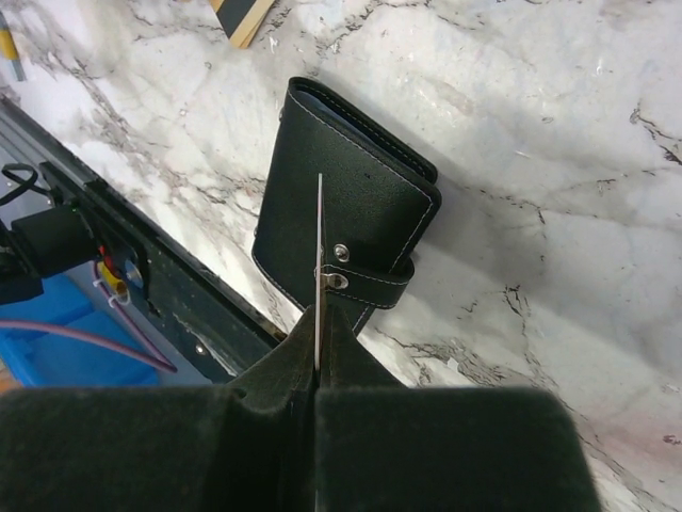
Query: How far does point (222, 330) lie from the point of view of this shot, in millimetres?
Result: Along the camera's viewing axis, point (222, 330) is 351 millimetres out.
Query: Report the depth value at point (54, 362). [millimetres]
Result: The camera sees point (54, 362) at a depth of 489 millimetres.
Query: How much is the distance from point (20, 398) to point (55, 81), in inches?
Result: A straight line from point (20, 398) to point (55, 81) would be 16.5 inches long.
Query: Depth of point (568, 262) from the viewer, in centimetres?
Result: The z-distance from the camera to point (568, 262) is 14.0 centimetres.
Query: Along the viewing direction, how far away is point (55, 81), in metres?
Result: Looking through the camera, point (55, 81) is about 0.352 metres away.
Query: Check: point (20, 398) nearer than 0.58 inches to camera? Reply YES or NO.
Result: NO
